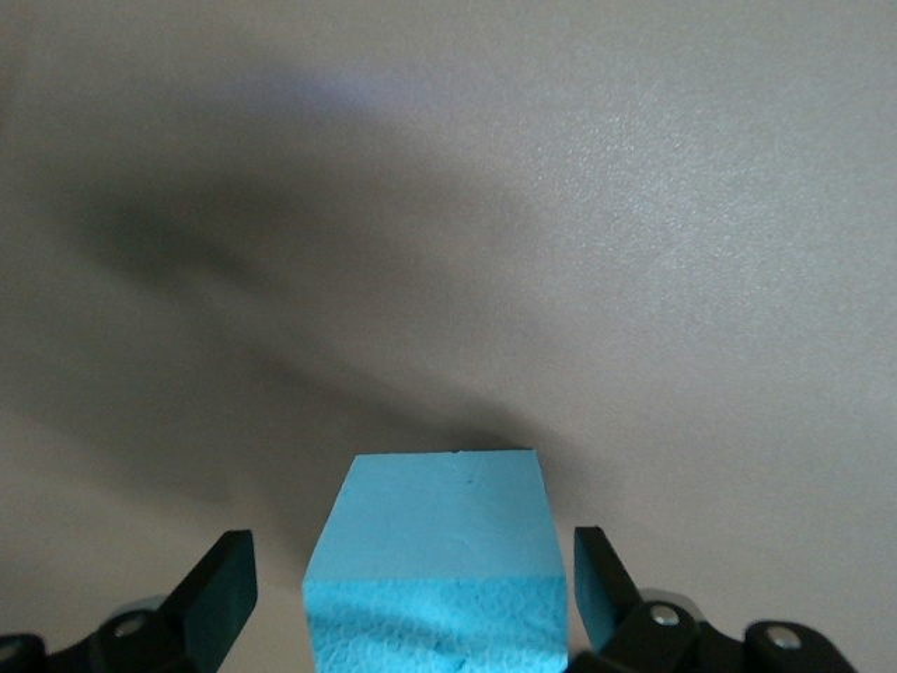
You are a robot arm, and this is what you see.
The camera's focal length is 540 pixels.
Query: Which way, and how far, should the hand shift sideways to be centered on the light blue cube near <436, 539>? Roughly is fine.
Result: Right by 7mm.
